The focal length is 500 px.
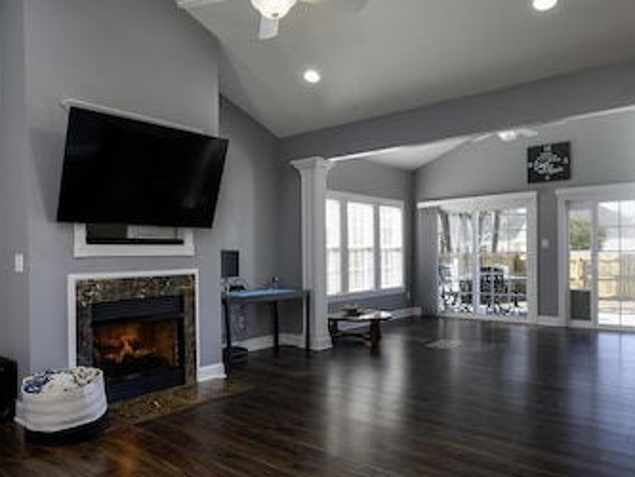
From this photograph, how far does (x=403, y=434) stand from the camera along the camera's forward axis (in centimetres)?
323

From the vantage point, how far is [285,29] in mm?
4458

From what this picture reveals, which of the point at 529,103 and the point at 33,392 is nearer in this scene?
the point at 33,392

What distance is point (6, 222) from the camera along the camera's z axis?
338 centimetres

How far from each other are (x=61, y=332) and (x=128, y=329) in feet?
2.03

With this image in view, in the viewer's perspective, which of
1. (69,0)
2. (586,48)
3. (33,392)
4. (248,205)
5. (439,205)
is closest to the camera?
(33,392)

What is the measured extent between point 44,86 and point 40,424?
7.42ft

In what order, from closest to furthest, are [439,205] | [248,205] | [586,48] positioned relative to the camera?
[586,48] < [248,205] < [439,205]

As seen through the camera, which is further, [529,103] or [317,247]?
[317,247]

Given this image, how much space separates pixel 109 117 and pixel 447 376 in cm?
361

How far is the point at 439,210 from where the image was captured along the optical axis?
913cm

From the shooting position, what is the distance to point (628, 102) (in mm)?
4267

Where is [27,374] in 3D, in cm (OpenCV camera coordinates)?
(-200, 94, 319)

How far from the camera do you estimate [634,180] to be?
7.66 meters

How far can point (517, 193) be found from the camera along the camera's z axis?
8406 mm

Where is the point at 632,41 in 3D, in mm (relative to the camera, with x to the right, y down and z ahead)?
(2236, -1423, 4093)

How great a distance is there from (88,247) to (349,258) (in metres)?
4.55

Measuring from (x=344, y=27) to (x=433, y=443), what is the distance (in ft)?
10.7

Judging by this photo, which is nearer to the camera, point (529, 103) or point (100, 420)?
point (100, 420)

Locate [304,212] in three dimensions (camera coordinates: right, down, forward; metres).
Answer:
(-0.21, -0.30, 6.18)

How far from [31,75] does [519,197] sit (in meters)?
7.20

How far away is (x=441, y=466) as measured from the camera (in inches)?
109

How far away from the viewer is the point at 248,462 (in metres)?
2.71
